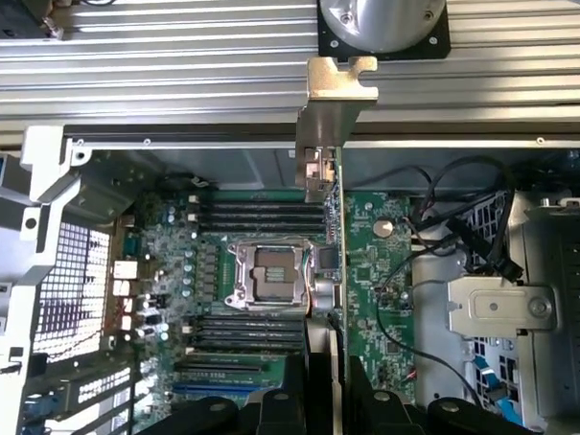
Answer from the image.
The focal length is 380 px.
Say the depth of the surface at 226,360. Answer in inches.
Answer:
around 15.1 in
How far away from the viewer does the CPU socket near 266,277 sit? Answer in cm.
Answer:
around 39.5 cm
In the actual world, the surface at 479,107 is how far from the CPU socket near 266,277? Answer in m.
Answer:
around 0.318 m
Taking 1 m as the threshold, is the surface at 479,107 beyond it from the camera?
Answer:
no
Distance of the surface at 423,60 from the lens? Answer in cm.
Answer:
around 46.0 cm
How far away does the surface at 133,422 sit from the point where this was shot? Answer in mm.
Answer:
around 380 mm
